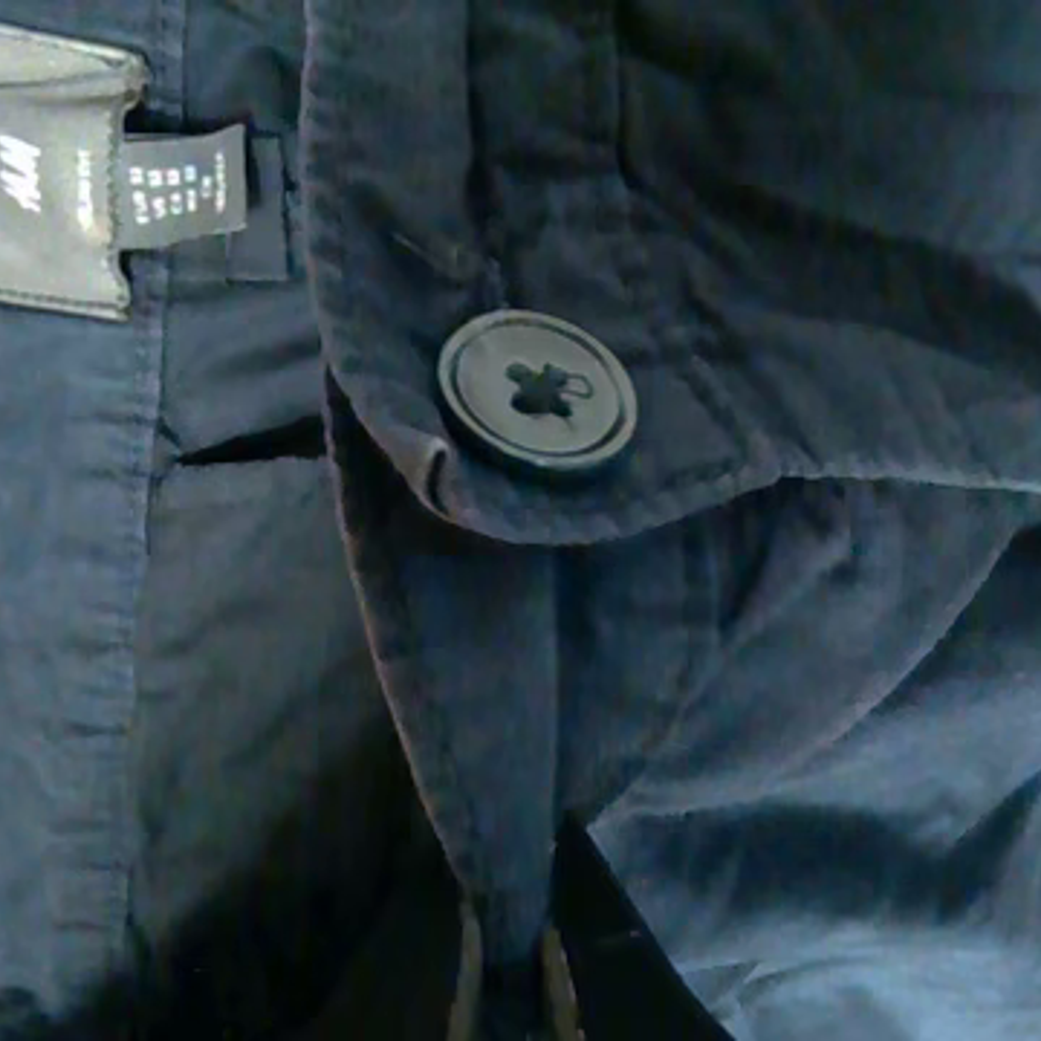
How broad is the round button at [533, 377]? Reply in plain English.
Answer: The width across the round button at [533, 377] works out to 3.1 cm.
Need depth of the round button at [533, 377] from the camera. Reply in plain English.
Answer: From where the picture was taken, the round button at [533, 377] is about 14.7 cm away.
